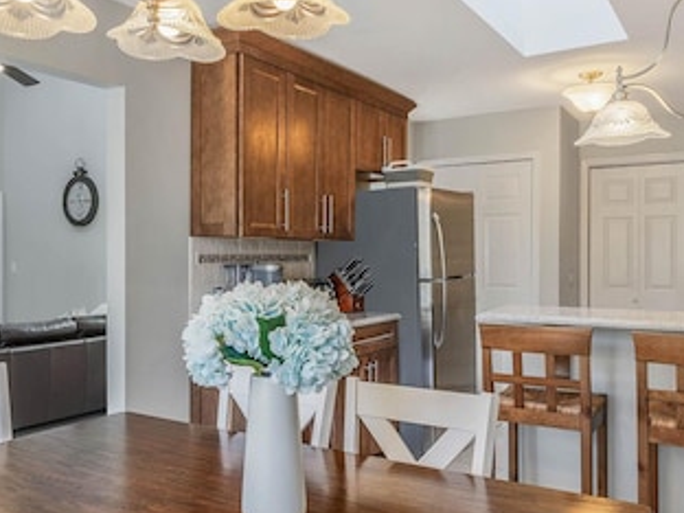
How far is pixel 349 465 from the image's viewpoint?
5.37ft

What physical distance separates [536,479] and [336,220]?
2136 millimetres

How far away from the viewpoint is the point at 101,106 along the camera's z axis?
299 inches

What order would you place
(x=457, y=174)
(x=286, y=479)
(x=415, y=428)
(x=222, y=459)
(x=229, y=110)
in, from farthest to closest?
(x=457, y=174) → (x=415, y=428) → (x=229, y=110) → (x=222, y=459) → (x=286, y=479)

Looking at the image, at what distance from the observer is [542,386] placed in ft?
8.08

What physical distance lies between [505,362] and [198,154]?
188 cm

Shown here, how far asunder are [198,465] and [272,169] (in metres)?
2.36

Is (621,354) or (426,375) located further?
(426,375)

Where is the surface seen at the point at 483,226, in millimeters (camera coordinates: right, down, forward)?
(1164, -244, 5688)

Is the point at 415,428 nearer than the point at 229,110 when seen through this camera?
No

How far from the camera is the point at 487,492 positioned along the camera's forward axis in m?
1.48

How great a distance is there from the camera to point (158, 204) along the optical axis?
3.37 meters

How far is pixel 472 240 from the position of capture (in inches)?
188

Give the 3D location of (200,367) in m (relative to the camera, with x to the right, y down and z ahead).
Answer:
(-0.27, 0.21, 1.28)

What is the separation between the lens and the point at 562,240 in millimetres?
5489

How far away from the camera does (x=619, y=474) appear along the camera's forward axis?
2.63 m

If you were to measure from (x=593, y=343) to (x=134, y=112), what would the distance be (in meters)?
2.28

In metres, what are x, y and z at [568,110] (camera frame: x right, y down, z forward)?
(1.79, -1.15, 5.46)

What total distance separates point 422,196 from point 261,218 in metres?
1.08

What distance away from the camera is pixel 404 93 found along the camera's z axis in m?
4.90

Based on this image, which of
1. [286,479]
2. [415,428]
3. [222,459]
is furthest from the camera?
[415,428]

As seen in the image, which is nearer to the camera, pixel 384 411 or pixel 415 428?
pixel 384 411

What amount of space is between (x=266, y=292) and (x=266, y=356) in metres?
0.12
